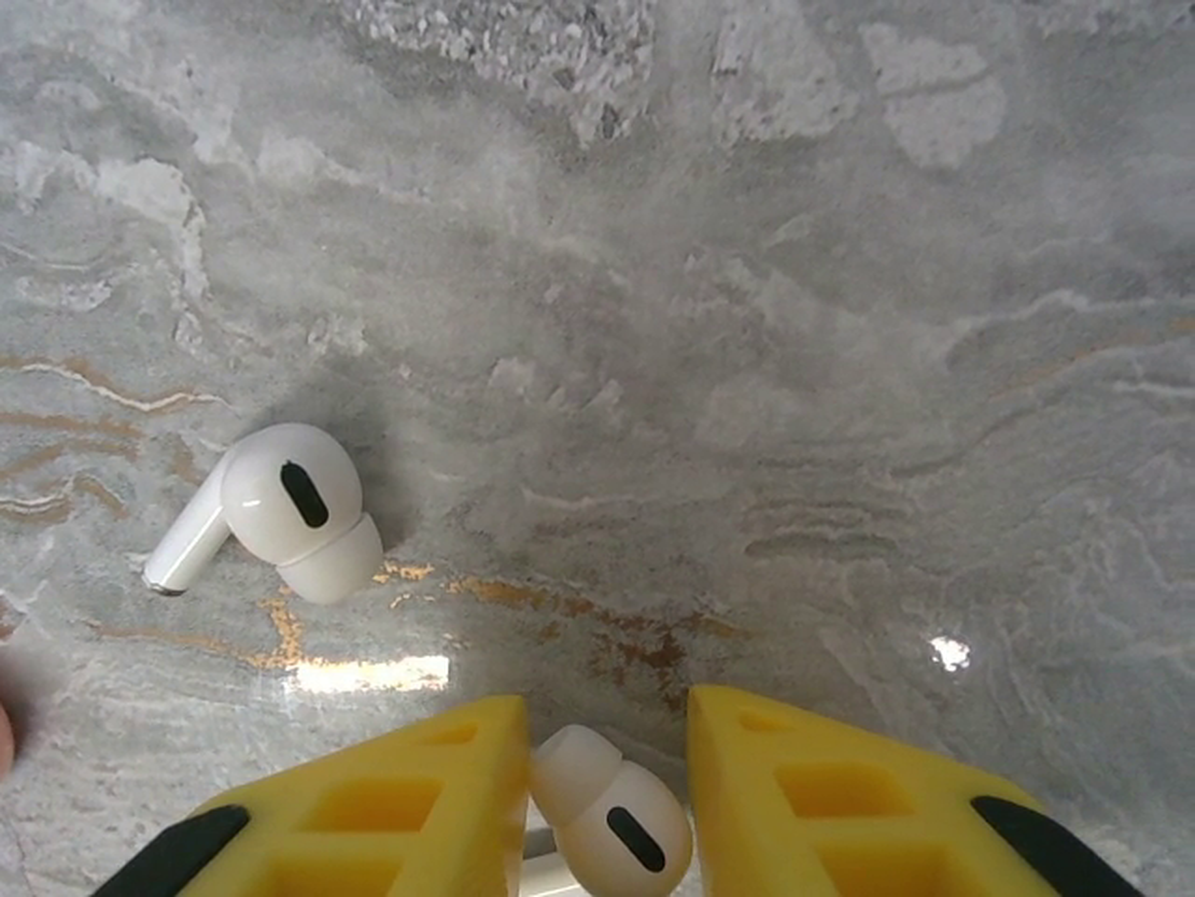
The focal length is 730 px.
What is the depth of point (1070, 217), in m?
0.076
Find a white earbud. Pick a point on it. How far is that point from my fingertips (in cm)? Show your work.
Where the fingertips would meet: pixel (608, 725), depth ≈ 9.3 cm
White earbud: pixel (624, 840), depth ≈ 8.4 cm
Ahead = object depth − fingertip depth = 8.4 − 9.3 = -0.9 cm
Right of the fingertips ≈ 0.2 cm
Down from the fingertips ≈ 1.0 cm
Distance = √(ahead² + right² + down²) = √((-0.9)² + 0.2² + 1.0²) = 1.4 cm
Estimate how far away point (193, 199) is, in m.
0.088
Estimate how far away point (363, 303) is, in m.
0.088
